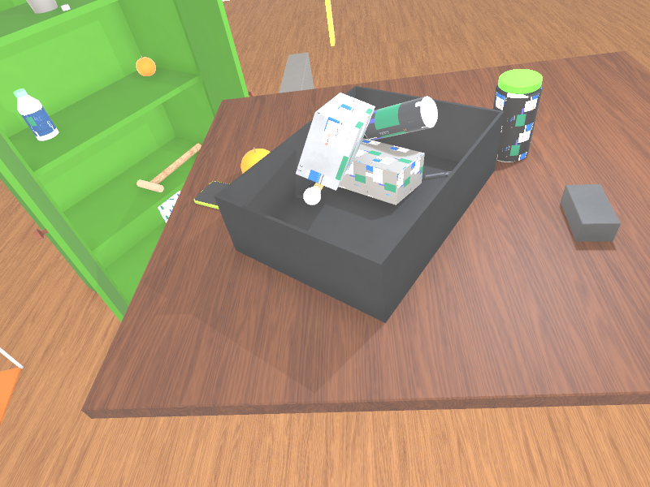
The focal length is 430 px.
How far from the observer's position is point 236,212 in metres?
0.655

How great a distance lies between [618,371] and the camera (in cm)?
50.2

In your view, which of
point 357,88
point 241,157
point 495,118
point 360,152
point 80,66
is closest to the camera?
point 495,118

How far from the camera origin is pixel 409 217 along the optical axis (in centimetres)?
74.1

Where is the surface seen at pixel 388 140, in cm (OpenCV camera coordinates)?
(13.4, -21.8, 90.5)

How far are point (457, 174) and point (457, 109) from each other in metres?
0.194

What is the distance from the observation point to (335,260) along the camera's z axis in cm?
57.0

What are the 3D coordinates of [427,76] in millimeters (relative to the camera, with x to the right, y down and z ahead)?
(270, -438, 1127)

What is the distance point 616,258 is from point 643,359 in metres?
0.166

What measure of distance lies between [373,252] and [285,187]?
21.5 centimetres

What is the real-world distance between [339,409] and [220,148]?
690 millimetres

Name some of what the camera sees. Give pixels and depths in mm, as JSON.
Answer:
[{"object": "can", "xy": [402, 118], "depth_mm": 743}, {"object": "box", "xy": [589, 213], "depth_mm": 641}, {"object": "bulb", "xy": [313, 194], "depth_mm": 780}]

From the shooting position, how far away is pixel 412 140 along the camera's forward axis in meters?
0.868

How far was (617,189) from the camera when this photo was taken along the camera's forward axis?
721 millimetres

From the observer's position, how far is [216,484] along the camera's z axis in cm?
111.6

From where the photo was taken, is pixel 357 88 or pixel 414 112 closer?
pixel 414 112

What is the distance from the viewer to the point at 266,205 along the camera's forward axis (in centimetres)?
76.5

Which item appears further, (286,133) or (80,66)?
(80,66)
